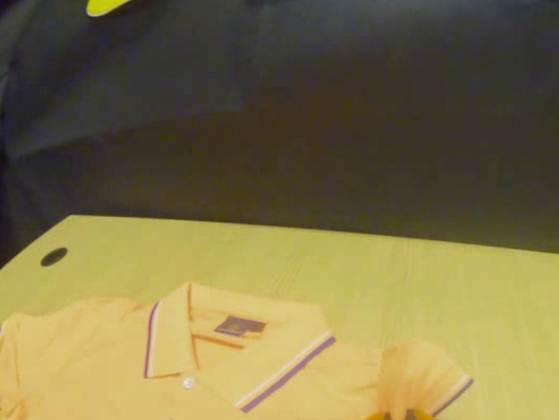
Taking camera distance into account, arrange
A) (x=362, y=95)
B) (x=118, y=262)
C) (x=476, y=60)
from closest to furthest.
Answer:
(x=476, y=60), (x=362, y=95), (x=118, y=262)

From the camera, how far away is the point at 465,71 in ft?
0.899

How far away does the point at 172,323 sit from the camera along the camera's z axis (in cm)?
28.1

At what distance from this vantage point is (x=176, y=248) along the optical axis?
1.409 ft

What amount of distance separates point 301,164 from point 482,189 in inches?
8.20

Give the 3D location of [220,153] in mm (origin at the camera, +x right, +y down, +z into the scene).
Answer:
(-78, -81, 424)

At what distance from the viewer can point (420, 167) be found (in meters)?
0.343

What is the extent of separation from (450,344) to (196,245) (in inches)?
12.78

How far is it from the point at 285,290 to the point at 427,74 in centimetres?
27.9

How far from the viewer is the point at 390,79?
12.19 inches

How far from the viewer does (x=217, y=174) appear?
0.442 meters

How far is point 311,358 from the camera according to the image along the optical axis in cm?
23.5

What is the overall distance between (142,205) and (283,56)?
33.2cm

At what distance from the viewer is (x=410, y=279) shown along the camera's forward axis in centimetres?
30.8

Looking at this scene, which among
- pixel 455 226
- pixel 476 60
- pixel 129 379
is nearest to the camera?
pixel 129 379

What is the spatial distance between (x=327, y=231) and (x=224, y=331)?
8.01 inches

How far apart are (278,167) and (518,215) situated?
0.292 m

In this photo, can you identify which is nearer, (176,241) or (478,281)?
(478,281)

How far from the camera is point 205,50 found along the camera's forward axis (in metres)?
0.372

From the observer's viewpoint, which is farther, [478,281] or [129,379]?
[478,281]

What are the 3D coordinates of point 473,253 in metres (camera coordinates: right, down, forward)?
(0.221, 0.052, 0.338)

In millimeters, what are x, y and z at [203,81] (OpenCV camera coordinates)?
(-106, -179, 389)

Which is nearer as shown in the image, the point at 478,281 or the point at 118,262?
the point at 478,281
